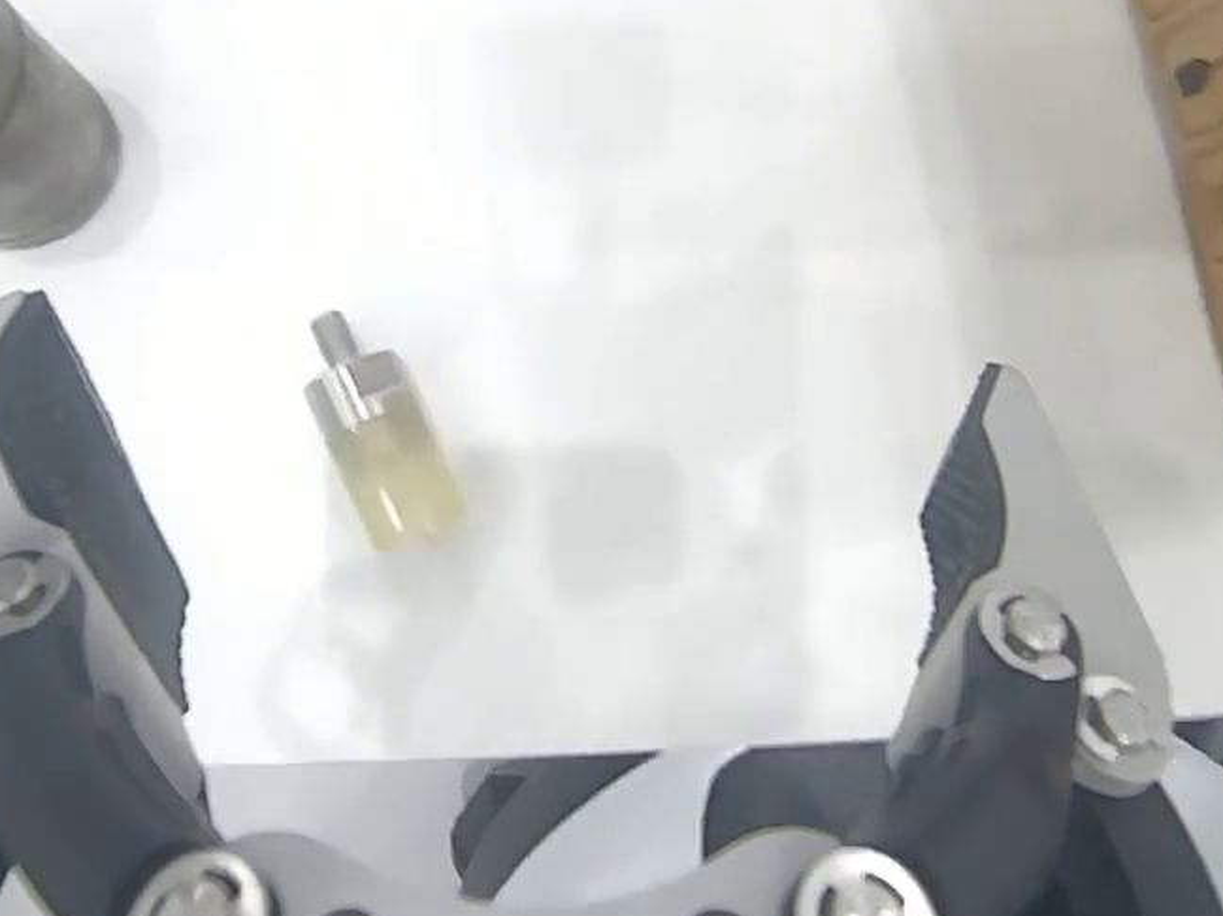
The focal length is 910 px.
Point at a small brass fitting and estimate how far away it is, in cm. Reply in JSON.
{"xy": [383, 455], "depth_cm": 21.7}
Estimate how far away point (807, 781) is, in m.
0.604
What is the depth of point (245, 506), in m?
0.231
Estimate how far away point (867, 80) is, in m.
0.265
